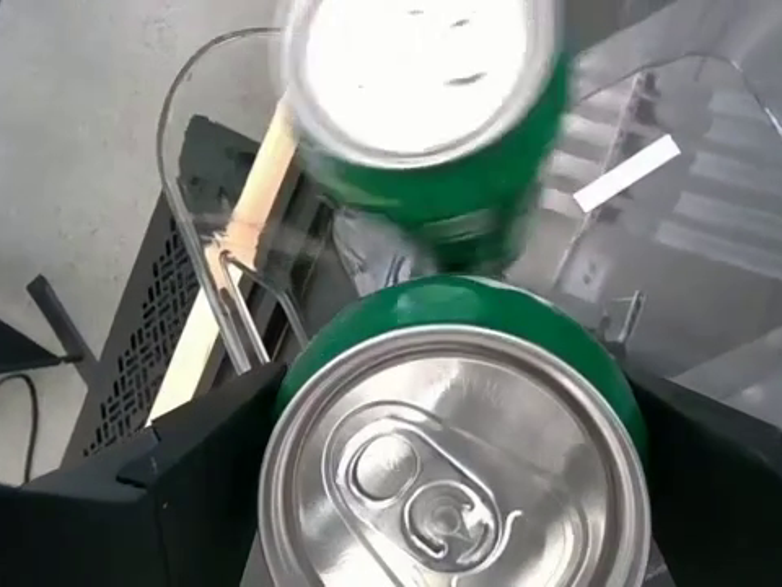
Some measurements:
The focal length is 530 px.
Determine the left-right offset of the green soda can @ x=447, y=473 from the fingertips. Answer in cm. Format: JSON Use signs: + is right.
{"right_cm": -0.4}
